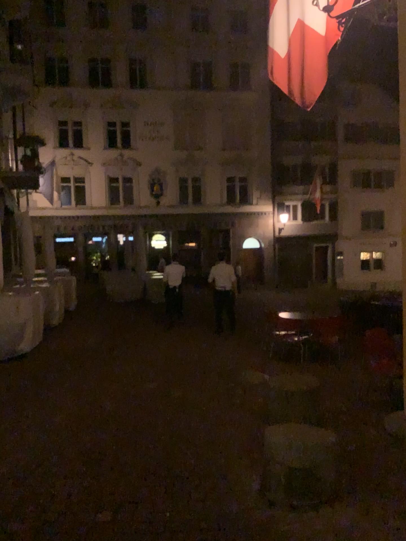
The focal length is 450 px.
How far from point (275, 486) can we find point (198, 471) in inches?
27.3

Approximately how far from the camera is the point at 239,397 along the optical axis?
15.9ft

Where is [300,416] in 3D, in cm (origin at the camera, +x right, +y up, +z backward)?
(88, -136, -405)

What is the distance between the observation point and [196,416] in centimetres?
440

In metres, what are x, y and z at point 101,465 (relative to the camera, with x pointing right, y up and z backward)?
(-0.76, -1.52, -3.43)

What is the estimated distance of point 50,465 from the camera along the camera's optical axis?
3.40 m

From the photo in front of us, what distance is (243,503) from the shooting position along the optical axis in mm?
2938

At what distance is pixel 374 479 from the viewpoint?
3152 mm

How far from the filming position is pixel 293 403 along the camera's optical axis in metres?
4.20

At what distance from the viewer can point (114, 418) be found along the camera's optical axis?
4.29m

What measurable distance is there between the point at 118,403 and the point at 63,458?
1156 mm

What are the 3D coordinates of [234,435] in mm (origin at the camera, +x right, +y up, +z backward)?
(289, -1518, -4012)

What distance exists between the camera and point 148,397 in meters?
4.83

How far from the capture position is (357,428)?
13.3 ft
